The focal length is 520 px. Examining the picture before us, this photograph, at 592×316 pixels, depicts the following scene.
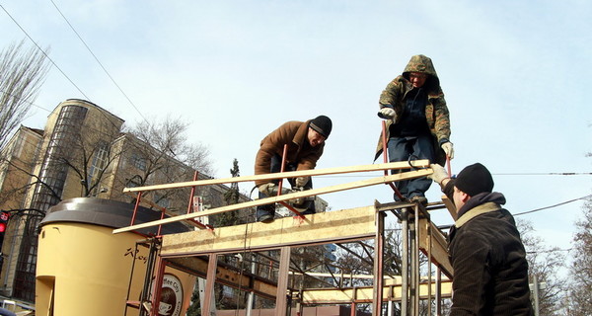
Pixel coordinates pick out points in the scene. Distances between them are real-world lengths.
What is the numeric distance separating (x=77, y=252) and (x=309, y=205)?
417cm

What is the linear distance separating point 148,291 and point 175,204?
24780 mm

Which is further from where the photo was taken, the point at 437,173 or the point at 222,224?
the point at 222,224

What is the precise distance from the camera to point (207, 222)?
7.49 meters

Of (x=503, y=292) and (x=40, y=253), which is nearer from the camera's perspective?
(x=503, y=292)

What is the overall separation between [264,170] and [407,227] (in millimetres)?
2109

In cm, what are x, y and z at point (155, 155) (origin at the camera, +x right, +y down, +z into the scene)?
(-840, -15, 3095)

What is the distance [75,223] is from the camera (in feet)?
26.8

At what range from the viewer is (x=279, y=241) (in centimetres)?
579

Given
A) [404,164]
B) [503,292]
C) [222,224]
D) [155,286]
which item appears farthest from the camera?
[222,224]

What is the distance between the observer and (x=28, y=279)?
33.6 m

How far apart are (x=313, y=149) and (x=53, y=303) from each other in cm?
486

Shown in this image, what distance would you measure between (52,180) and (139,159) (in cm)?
945

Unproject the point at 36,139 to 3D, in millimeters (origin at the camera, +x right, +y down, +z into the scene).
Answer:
(-19211, -1349, 38281)

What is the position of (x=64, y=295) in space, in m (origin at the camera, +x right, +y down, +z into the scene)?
(-3.54, 2.10, 7.92)

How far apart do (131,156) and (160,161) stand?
315 cm

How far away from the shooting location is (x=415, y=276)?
14.5 ft

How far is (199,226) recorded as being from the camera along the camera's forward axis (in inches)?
284

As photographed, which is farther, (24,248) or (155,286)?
(24,248)

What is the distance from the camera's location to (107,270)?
7961 mm

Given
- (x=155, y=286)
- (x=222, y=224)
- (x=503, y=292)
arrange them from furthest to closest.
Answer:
1. (x=222, y=224)
2. (x=155, y=286)
3. (x=503, y=292)

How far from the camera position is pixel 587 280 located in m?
25.2

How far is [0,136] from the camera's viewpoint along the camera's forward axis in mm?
18562
